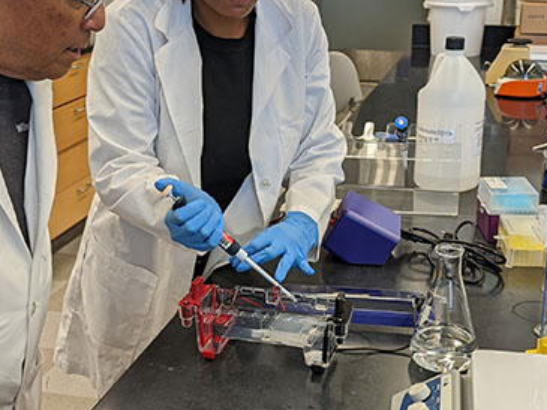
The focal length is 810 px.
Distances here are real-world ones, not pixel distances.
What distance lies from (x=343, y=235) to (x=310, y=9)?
537 mm

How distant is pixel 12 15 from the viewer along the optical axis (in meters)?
1.09

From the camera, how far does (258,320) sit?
1296mm

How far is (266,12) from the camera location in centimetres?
171

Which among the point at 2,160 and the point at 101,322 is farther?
the point at 101,322

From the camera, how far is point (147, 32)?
1.61 metres

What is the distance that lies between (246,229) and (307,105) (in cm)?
32

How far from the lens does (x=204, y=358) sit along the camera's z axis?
123 centimetres

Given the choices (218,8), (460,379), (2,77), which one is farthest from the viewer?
(218,8)

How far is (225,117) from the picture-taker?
67.3 inches

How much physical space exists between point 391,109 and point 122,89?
1454mm

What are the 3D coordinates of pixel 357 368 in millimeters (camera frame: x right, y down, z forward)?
(125, 242, 1202)

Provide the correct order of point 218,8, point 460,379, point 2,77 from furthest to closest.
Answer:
point 218,8, point 2,77, point 460,379

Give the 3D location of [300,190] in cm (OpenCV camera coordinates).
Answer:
(5, -3, 162)

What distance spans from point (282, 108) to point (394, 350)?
2.15ft

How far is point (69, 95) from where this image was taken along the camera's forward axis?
3.80m

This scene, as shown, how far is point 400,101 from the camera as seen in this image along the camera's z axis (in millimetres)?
3020

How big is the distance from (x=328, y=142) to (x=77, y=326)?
0.69 meters

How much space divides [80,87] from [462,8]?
1.81m

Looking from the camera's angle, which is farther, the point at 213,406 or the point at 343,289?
the point at 343,289

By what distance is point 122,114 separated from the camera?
1.59 meters

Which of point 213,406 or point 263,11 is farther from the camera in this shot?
point 263,11

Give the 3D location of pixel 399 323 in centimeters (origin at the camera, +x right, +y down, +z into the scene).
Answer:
(21, 19, 132)
